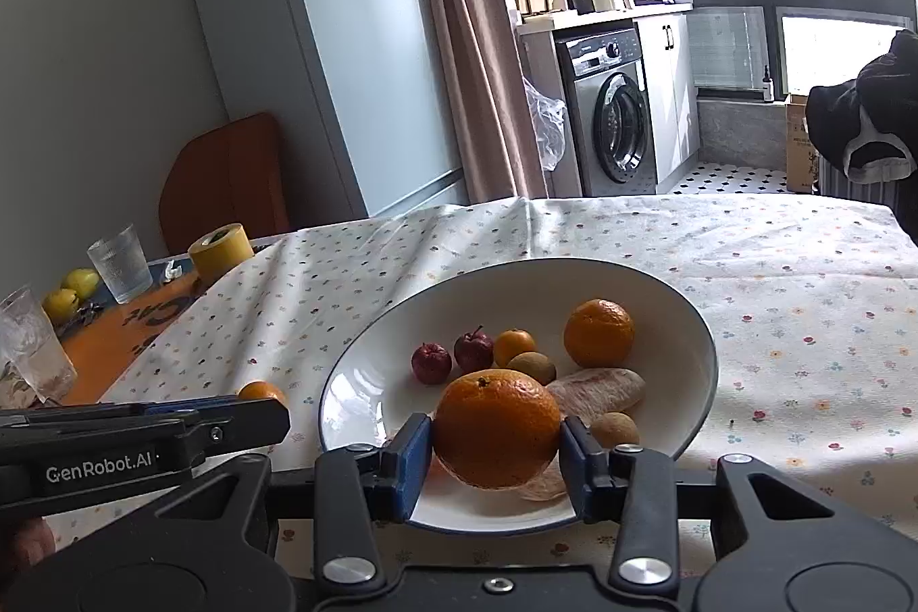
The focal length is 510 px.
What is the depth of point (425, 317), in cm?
32.3
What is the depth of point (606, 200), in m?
0.50
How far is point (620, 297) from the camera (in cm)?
29.5
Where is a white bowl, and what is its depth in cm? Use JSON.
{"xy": [373, 390], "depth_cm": 28.3}
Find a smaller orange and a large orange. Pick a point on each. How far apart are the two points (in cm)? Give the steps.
Smaller orange: at (515, 342), depth: about 28.4 cm
Large orange: at (496, 421), depth: about 13.1 cm
Difference in the image plane: about 1.4 cm
Depth difference = 28.4 - 13.1 = 15.3 cm
Distance = sqrt(difference in the image plane^2 + depth difference^2) = sqrt(1.4^2 + 15.3^2) = 15.4 cm
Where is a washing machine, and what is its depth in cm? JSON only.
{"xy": [602, 67], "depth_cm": 164.4}
